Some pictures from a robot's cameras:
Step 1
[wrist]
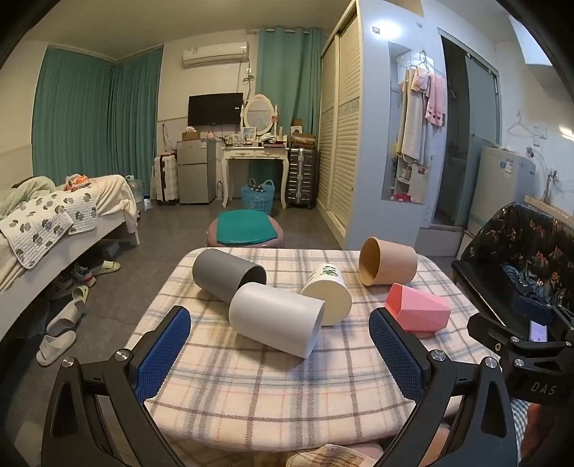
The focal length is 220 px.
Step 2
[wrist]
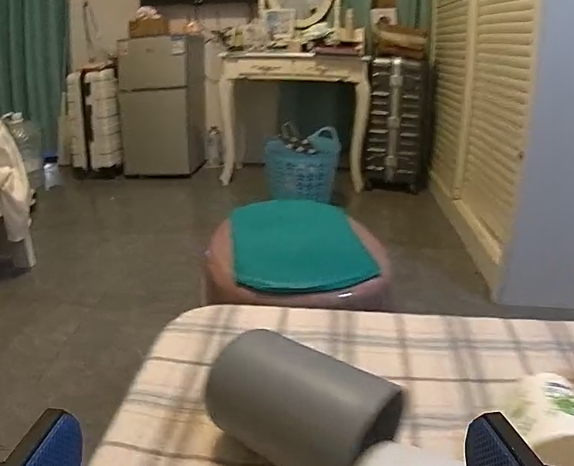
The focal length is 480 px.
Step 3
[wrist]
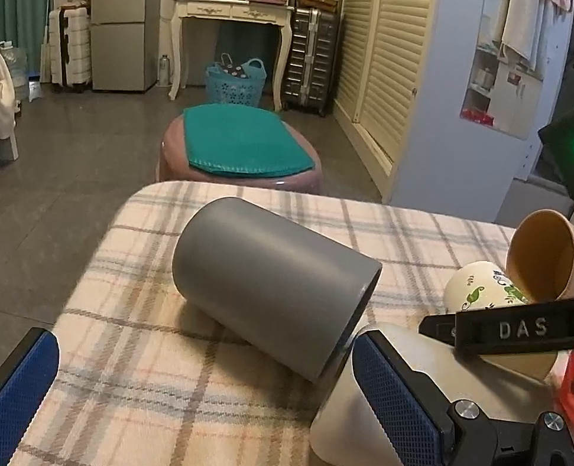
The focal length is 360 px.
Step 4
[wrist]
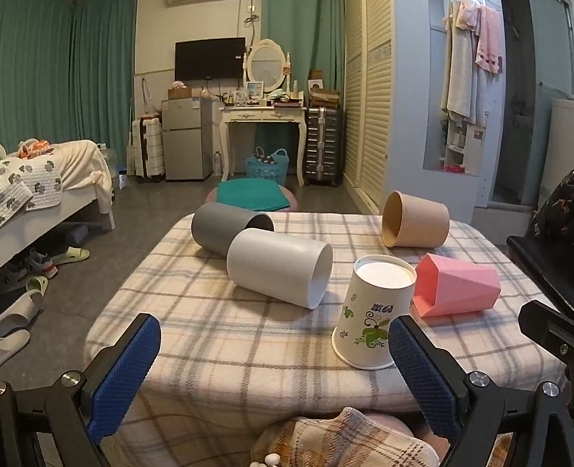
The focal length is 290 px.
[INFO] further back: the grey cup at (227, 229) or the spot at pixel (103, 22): The spot at pixel (103, 22).
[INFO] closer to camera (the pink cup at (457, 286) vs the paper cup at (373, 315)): The paper cup.
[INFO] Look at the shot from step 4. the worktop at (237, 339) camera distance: 26.4 centimetres.
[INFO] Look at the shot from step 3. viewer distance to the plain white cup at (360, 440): 12.1 centimetres.
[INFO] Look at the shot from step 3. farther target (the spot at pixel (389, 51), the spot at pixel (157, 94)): The spot at pixel (157, 94).
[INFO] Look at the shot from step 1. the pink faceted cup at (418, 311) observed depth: 24.3 centimetres.
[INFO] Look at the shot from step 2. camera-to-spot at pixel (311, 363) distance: 24.7 centimetres.
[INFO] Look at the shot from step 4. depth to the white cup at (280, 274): 29.2 centimetres.
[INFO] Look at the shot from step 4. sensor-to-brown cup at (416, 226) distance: 40.2 centimetres.
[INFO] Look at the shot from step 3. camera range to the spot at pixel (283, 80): 226.0 centimetres.
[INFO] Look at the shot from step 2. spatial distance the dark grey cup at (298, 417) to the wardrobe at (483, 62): 185.1 centimetres.
